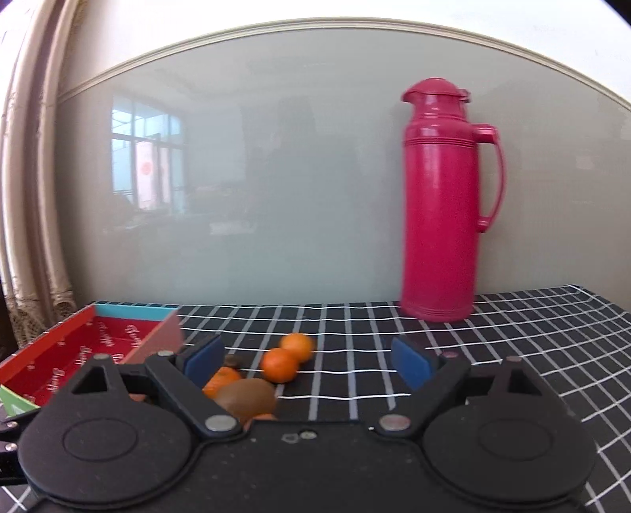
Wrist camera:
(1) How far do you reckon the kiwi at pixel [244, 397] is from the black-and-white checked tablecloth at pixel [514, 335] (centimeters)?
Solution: 38.3 centimeters or so.
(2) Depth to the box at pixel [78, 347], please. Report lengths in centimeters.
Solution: The camera is 31.7 centimeters from the box at pixel [78, 347].
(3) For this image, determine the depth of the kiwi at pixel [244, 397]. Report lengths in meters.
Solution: Around 0.224 meters.
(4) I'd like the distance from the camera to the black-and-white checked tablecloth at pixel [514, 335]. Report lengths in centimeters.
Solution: I'd say 35.8 centimeters.
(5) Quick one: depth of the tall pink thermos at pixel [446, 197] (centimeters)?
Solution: The depth is 40.3 centimeters.
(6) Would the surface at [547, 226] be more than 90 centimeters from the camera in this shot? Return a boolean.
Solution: false
